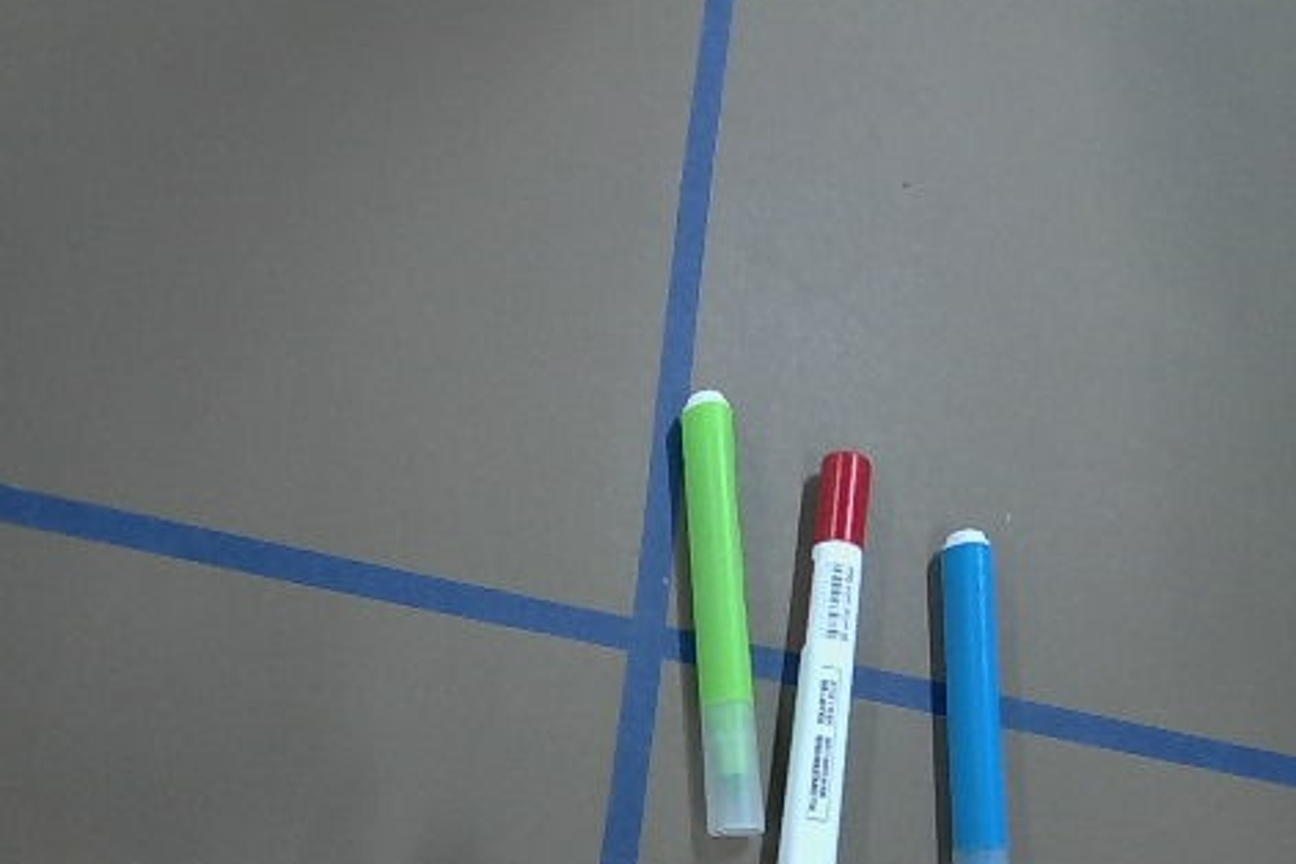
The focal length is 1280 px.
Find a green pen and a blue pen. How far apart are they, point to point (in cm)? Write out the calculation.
Green pen: at (708, 427), depth: about 37.9 cm
Blue pen: at (972, 648), depth: about 37.3 cm
Offset in the image plane: about 10.1 cm
Depth offset = 37.9 - 37.3 = 0.6 cm
Distance = sqrt(offset in the image plane^2 + depth offset^2) = sqrt(10.1^2 + 0.6^2) = 10.1 cm
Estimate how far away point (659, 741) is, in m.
0.353
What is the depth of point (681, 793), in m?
0.350
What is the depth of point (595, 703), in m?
0.353
